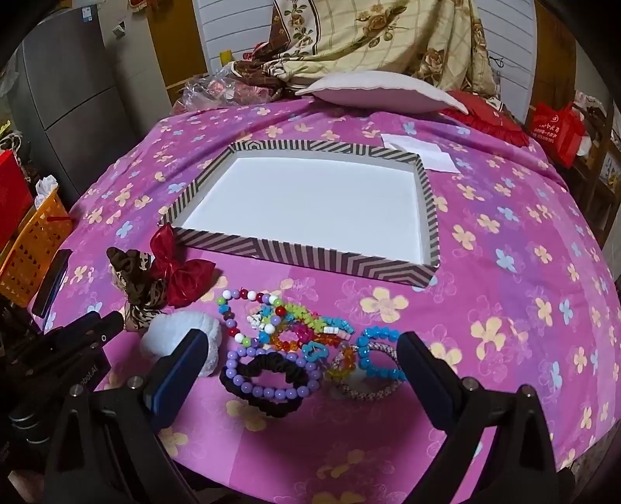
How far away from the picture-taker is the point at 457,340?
0.597ft

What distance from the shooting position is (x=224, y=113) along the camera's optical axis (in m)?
0.668

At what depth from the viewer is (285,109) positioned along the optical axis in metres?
0.589

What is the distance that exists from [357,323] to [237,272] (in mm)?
138

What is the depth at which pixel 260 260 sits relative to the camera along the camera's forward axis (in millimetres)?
263

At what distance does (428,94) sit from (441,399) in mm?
616

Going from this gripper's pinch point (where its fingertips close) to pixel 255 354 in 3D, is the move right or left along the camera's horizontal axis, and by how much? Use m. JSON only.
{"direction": "left", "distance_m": 0.039}

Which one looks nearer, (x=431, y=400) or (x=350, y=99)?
(x=431, y=400)

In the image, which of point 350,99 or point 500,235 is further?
point 350,99

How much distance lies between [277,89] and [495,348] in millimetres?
1031

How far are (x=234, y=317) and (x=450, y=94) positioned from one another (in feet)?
3.167

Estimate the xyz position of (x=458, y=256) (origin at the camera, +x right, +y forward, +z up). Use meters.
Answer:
(0.188, 0.237, 0.011)

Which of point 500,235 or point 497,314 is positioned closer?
point 497,314

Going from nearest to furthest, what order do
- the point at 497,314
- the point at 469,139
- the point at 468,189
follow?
the point at 497,314, the point at 468,189, the point at 469,139

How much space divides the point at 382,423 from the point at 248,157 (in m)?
0.449

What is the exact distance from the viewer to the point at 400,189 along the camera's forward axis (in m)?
0.314

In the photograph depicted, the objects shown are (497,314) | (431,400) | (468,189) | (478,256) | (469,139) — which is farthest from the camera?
(469,139)

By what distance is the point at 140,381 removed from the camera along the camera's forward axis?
64mm

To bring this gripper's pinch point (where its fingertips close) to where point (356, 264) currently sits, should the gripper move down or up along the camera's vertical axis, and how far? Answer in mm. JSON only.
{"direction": "up", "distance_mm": 37}

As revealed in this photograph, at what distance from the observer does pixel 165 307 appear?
9.30 inches

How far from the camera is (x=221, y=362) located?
7.76 inches

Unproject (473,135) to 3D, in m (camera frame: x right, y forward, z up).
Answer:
(0.421, 0.395, 0.315)

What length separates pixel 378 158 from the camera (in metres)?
0.342

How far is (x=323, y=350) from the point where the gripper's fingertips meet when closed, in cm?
7.3

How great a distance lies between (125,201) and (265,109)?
1.557 ft

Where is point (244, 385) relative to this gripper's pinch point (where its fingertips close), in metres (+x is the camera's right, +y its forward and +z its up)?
(-0.045, 0.038, -0.058)

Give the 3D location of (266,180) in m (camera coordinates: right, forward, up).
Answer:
(-0.052, 0.355, 0.134)
